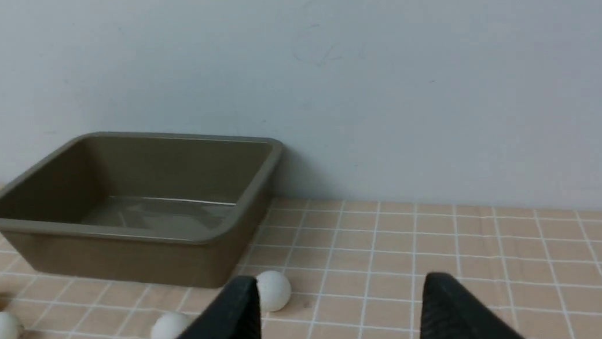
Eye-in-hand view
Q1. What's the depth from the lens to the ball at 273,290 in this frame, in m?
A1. about 0.512 metres

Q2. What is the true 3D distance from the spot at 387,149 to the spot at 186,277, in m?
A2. about 0.286 metres

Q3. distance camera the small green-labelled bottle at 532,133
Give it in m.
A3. This photo doesn't show any small green-labelled bottle.

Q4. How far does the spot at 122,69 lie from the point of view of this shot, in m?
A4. about 0.696 metres

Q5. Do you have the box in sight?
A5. yes

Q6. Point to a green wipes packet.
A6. I can't find the green wipes packet in this picture.

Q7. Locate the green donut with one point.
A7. I can't answer that: there isn't a green donut in the photo.

